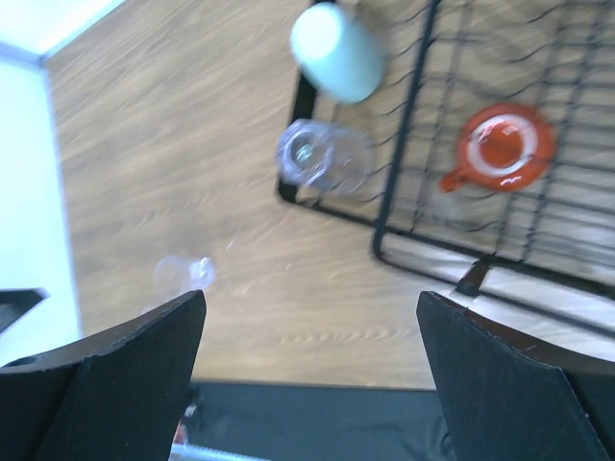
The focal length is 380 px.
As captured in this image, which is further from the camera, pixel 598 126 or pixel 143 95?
pixel 143 95

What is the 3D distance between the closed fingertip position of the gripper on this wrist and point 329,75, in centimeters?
29.6

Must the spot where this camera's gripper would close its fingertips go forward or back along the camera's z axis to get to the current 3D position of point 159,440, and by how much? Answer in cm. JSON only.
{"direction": "back", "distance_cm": 4.6}

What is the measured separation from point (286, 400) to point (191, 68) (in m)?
0.55

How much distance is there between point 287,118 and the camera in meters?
0.53

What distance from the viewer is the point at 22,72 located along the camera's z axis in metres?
0.84

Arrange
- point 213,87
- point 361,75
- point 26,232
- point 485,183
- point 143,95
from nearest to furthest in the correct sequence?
point 485,183, point 361,75, point 213,87, point 143,95, point 26,232

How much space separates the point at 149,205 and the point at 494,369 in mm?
689

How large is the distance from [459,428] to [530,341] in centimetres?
3.7

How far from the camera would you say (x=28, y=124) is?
836mm

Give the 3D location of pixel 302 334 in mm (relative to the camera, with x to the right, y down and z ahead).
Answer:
(-14, 135, 538)

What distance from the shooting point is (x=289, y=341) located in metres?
0.55

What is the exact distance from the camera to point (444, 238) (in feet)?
1.38

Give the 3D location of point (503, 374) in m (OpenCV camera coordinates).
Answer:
(0.044, 0.031, 0.087)

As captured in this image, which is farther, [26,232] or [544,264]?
[26,232]

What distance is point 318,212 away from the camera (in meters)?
0.51

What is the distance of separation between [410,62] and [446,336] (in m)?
0.39

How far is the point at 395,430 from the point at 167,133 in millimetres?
582

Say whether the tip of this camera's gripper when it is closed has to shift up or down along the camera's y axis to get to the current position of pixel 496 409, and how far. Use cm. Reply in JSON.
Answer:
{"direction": "down", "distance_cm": 2.4}

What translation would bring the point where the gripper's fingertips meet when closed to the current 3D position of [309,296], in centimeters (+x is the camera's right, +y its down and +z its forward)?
(-0.2, 6.1, 37.8)

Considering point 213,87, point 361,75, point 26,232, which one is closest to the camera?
point 361,75

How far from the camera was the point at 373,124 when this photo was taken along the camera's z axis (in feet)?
1.47

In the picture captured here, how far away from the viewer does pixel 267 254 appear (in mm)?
558

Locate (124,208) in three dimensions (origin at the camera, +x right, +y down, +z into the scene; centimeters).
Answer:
(-36.2, -6.2, 71.9)

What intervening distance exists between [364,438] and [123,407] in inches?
19.04

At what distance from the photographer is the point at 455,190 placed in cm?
40.7

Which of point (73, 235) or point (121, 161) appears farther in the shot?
point (73, 235)
